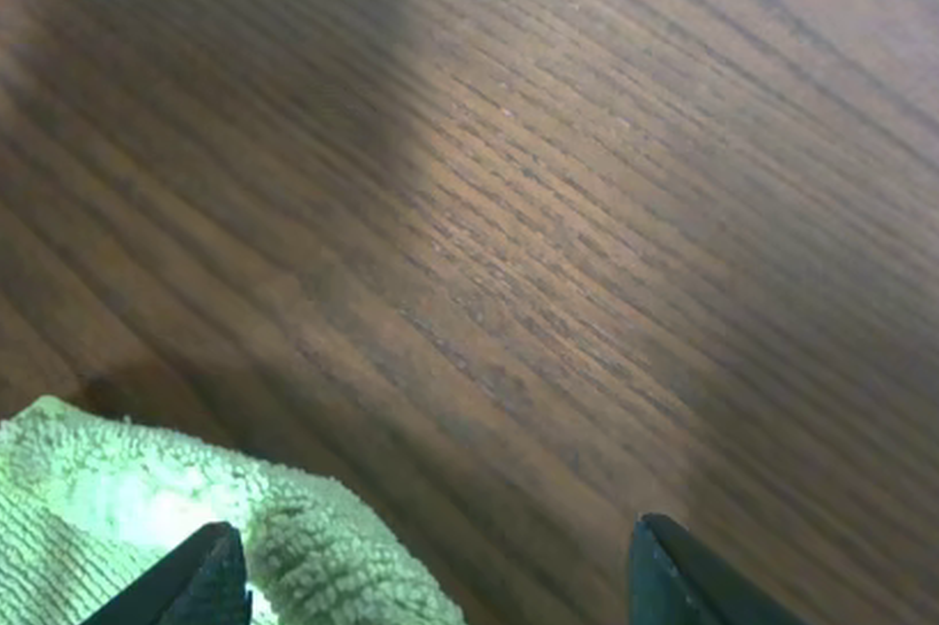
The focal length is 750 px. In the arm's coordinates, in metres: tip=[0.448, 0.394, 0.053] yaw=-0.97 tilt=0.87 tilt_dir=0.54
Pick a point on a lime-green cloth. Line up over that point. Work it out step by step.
Lime-green cloth: at (67, 497)
Where the gripper would land: (414, 594)
Offset right in the picture: about -0.064 m
Offset up in the picture: about 0.017 m
Picture right, in the arm's axes = (cos(yaw), sin(yaw)) = (cos(-0.97), sin(-0.97)) = (0.565, -0.825)
Picture up, in the arm's axes = (-sin(yaw), cos(yaw)) = (0.825, 0.565)
Move = offset right * picture right + offset up * picture up = -0.064 * (0.565, -0.825) + 0.017 * (0.825, 0.565) = (-0.022, 0.062) m
Goal = tip + move = (0.448, 0.394) + (-0.022, 0.062) = (0.426, 0.456) m
Distance to move = sqrt((-0.022)^2 + 0.062^2) = 0.066 m
Lined up already (within 0.02 m)? 0.066 >= 0.02, so no
